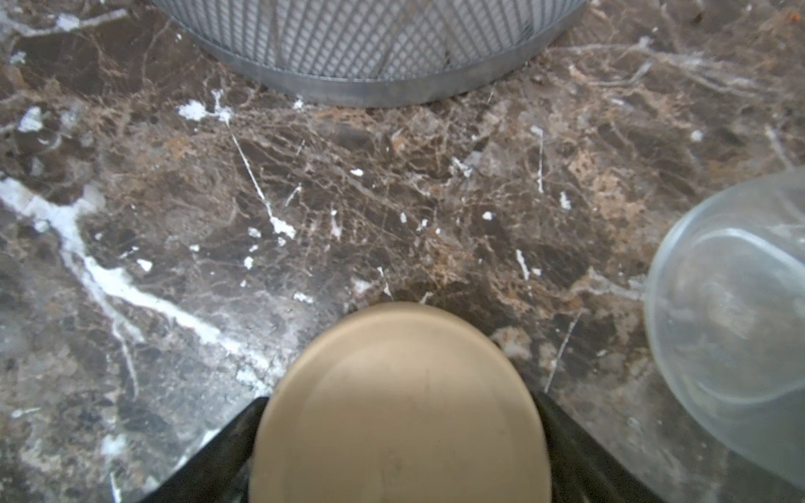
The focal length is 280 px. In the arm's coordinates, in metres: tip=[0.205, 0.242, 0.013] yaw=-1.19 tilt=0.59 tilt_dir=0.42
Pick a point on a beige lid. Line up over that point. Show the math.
Beige lid: at (401, 414)
Spot straight below the gripper: (403, 410)
Gap right in the picture ≈ 0.000 m
Gap up in the picture ≈ 0.006 m
Picture right, in the arm's axes = (cos(yaw), sin(yaw)) = (cos(-1.19), sin(-1.19)) = (0.372, -0.928)
Picture up, in the arm's axes = (-sin(yaw), cos(yaw)) = (0.928, 0.372)
Move = gap right × picture right + gap up × picture up = 0.000 × (0.372, -0.928) + 0.006 × (0.928, 0.372) = (0.006, 0.002) m
Target = tip + move = (0.205, 0.242) + (0.006, 0.002) = (0.211, 0.244) m
Length of the move = √(0.006² + 0.002²) = 0.006 m
Lined up before moving (within 0.02 m)? 0.006 < 0.02, so yes
